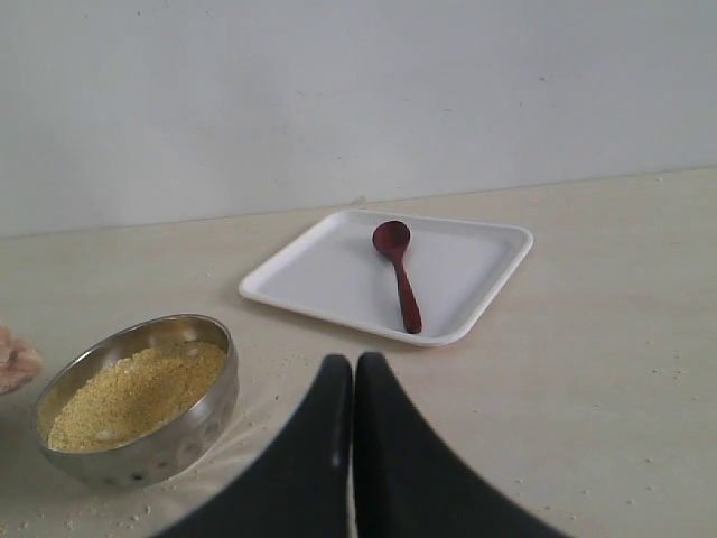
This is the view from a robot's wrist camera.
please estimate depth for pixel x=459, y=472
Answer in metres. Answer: Somewhere near 0.074 m.
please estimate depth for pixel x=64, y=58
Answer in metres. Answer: Somewhere near 0.702 m.
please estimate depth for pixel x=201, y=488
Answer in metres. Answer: Somewhere near 0.372 m.
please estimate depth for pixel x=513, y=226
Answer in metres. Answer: Somewhere near 0.563 m.
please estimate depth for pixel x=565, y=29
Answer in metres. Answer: Somewhere near 0.568 m.
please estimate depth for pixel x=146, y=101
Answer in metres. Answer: Somewhere near 0.712 m.
